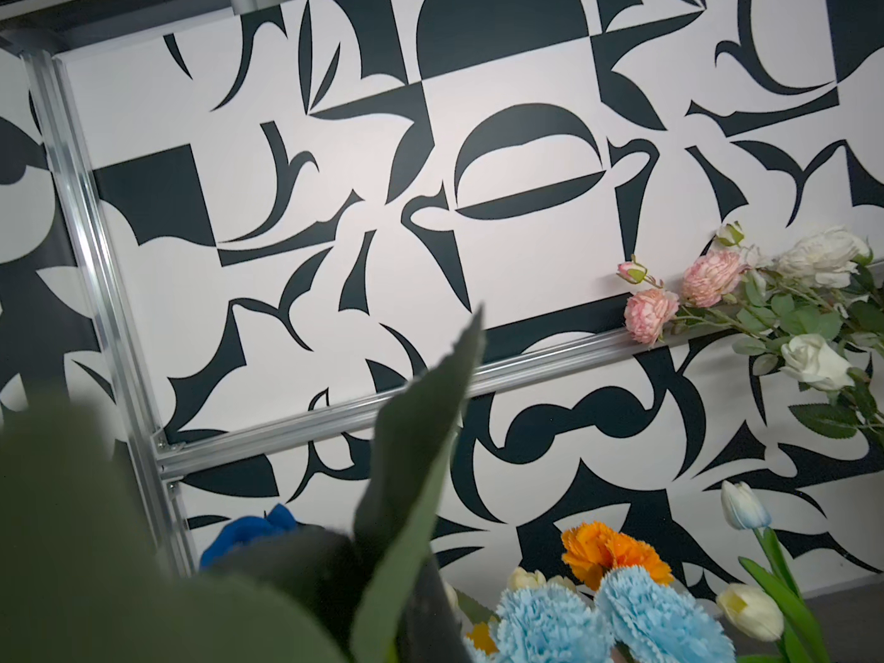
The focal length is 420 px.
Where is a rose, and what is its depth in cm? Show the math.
Position in the image: (816, 365)
Endpoints: (807, 384), (827, 343)
Apparent size = √((827 - 807)² + (384 - 343)²) = 46 px
Physical size ≈ 4.7 cm
Depth = focal length · physical size / apparent size = 420 · 4.7 / 46 = 42.9 cm
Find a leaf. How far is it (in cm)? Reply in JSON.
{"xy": [829, 420], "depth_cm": 45.5}
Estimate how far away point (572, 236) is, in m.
0.598
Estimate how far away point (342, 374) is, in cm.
60.7
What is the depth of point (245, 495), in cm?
61.7
